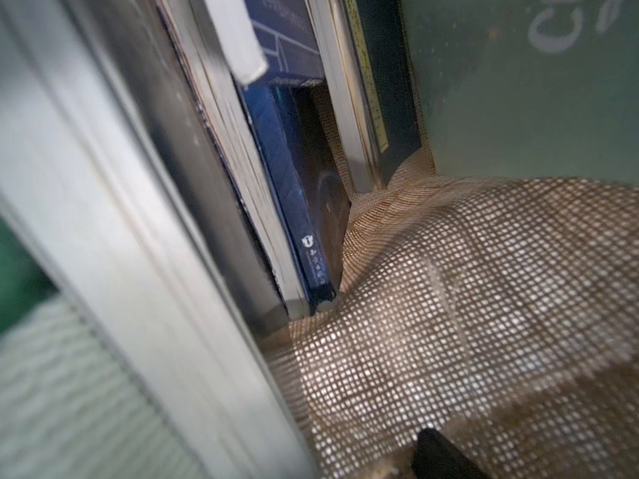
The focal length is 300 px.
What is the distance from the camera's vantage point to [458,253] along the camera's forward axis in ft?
0.392

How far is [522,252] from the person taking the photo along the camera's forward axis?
4.60 inches

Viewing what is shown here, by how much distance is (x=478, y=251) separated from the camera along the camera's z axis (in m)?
0.119

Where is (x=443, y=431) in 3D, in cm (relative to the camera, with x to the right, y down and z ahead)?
(3.5, 5.2, 8.9)

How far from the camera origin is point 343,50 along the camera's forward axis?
158mm

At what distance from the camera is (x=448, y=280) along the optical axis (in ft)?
0.372

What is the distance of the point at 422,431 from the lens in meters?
0.082

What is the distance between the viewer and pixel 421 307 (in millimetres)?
109

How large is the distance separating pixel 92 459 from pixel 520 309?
4.74 inches

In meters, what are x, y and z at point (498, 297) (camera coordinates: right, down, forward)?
(0.058, 0.018, 0.108)

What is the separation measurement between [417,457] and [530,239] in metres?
0.082

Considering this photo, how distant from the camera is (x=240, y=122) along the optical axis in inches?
4.32

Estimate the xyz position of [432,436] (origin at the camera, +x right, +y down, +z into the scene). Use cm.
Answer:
(2.8, 4.7, 7.9)

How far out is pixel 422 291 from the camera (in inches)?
4.42
